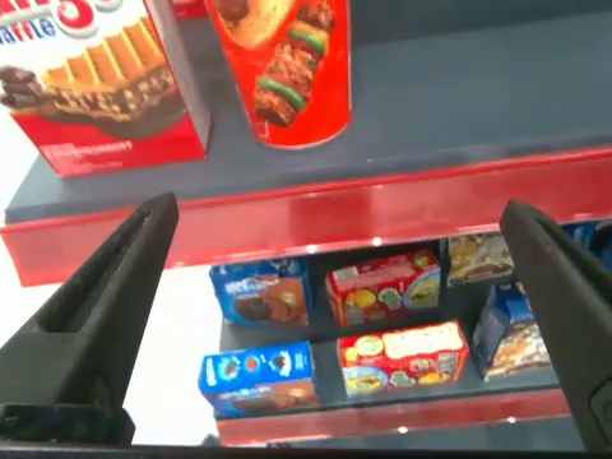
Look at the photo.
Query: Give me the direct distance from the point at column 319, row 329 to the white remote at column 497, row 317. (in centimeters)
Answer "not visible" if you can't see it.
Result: not visible
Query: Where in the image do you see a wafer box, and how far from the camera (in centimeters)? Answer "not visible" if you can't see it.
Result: column 89, row 77, 19.3 cm
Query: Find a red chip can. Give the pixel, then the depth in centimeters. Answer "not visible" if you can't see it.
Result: column 287, row 64, 19.5 cm
